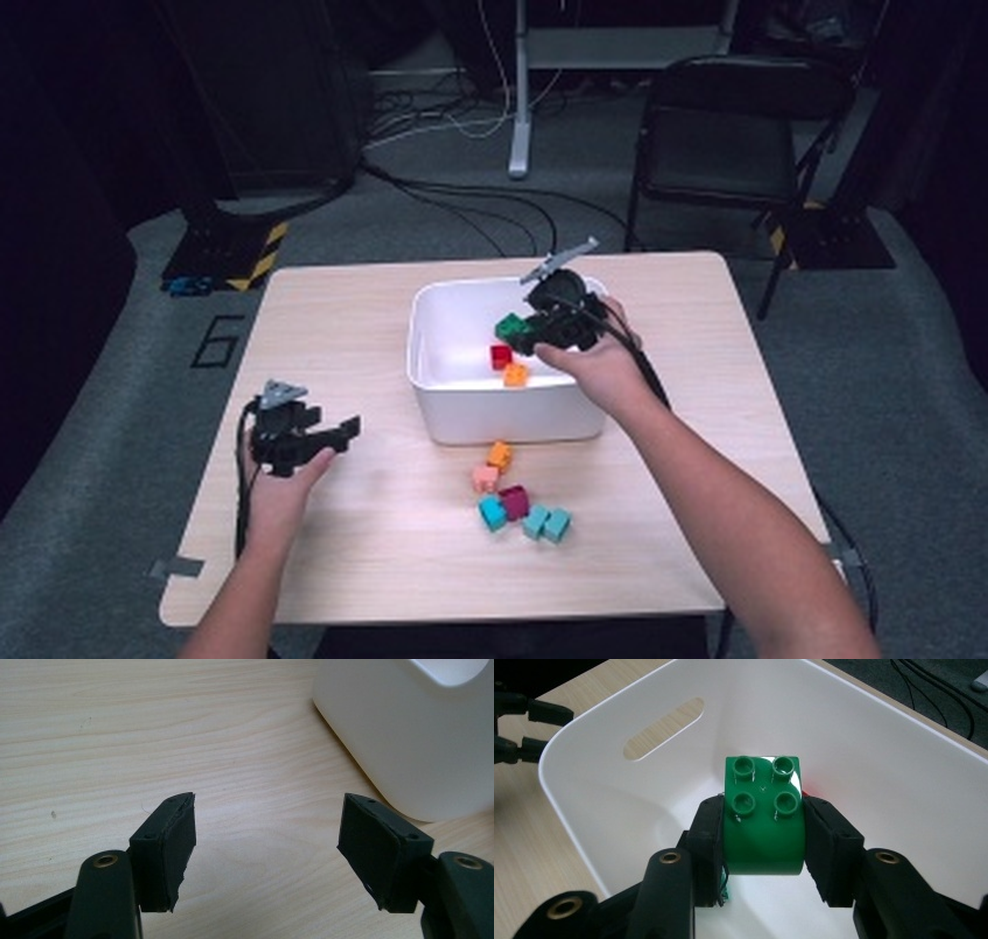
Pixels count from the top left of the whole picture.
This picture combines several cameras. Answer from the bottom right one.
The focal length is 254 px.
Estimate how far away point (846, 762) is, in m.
0.209
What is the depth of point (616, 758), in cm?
19.9
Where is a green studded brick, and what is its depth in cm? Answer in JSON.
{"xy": [762, 816], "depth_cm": 9.7}
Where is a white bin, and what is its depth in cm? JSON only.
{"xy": [868, 764], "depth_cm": 19.3}
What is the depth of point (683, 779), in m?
0.277
